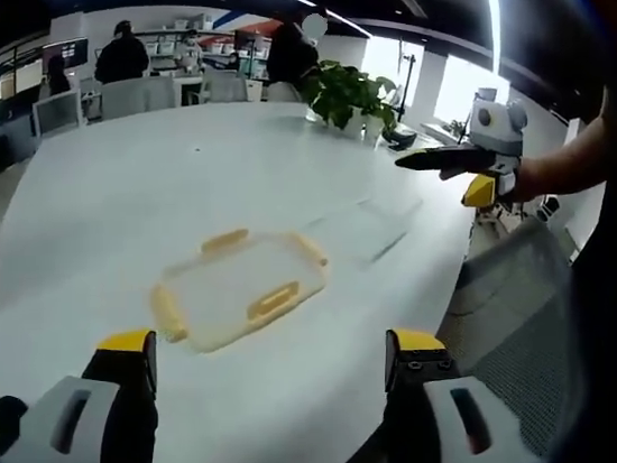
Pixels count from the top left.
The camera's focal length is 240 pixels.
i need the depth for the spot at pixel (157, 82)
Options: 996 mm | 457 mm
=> 996 mm
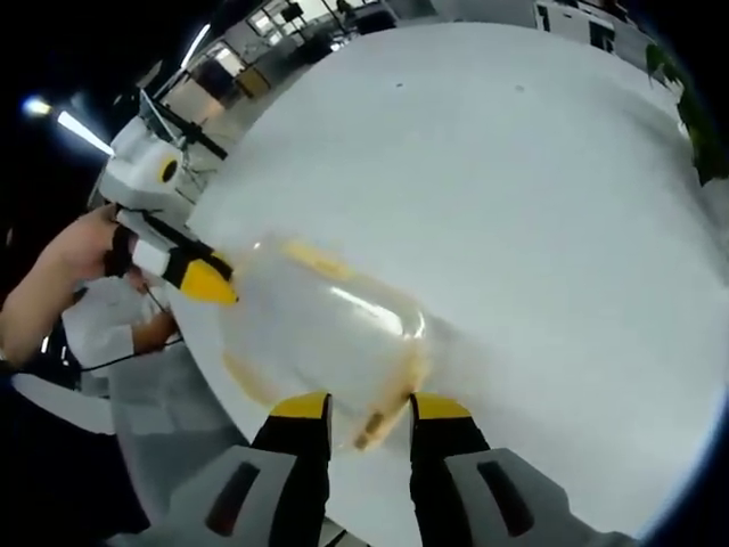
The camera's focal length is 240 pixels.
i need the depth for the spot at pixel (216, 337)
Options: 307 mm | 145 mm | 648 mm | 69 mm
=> 307 mm
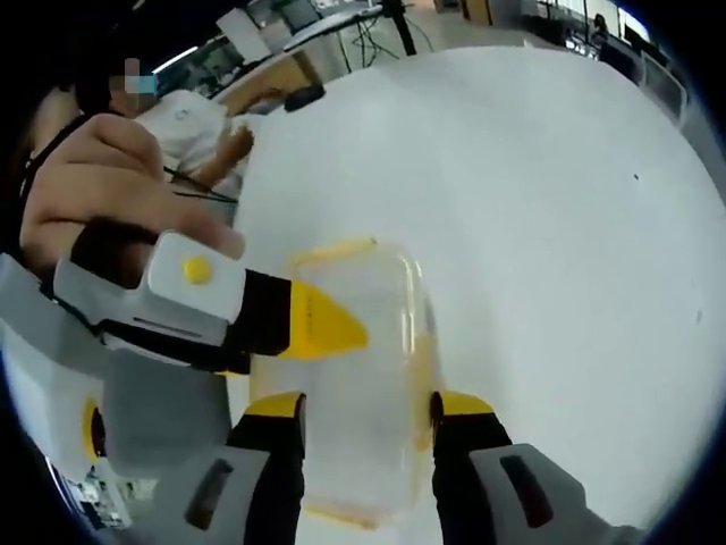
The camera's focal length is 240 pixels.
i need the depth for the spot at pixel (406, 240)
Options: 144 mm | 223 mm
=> 223 mm
